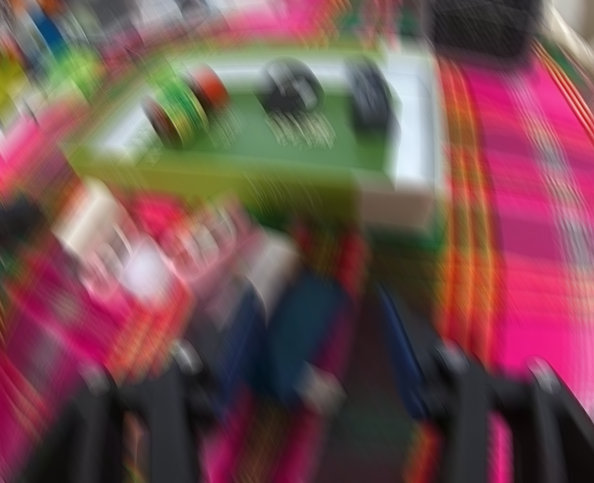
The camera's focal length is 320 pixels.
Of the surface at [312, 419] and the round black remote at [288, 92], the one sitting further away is the round black remote at [288, 92].
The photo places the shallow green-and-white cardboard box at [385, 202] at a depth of 133 mm.
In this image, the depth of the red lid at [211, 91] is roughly 206 mm.
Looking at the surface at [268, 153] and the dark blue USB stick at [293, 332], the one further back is the surface at [268, 153].
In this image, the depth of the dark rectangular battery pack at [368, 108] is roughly 174 mm.
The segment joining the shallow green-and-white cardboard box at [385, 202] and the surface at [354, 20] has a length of 322 mm.
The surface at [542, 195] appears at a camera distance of 148 mm.
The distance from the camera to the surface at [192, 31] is 383 mm.
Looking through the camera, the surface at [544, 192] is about 148 mm away.
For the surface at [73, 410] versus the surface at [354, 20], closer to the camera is the surface at [73, 410].
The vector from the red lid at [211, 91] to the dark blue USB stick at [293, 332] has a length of 176 mm.
